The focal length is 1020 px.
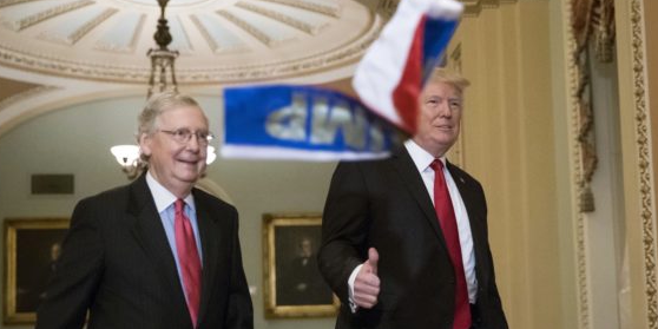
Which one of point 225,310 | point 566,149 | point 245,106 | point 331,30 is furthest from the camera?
point 331,30

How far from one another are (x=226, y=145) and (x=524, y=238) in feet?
17.4

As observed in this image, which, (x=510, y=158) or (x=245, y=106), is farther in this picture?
(x=510, y=158)

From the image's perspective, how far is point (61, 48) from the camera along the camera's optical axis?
13.7m

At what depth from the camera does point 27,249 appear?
15.2 m

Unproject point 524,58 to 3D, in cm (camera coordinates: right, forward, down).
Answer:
(128, 670, -70)

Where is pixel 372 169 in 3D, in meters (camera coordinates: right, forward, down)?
(0.14, 3.23, 0.01)

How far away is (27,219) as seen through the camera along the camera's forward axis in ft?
49.7

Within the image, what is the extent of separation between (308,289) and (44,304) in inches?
487

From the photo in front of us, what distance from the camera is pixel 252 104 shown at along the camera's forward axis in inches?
62.5

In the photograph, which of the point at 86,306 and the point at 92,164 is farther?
the point at 92,164

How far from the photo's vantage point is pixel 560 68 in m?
6.37

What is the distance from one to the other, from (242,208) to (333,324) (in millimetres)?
2302

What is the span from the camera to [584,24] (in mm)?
5593

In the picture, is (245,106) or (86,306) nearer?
(245,106)

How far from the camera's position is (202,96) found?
50.7 ft

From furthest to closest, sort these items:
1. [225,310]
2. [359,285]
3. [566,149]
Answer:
[566,149] → [225,310] → [359,285]

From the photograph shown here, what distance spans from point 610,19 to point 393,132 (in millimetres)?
3863

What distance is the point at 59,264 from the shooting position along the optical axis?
3244mm

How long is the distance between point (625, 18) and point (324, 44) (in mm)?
9610

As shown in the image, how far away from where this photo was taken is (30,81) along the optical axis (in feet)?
46.9

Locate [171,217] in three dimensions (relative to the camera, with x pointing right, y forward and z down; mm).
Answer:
(-514, 3348, 173)

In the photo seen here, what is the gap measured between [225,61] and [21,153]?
3424 mm
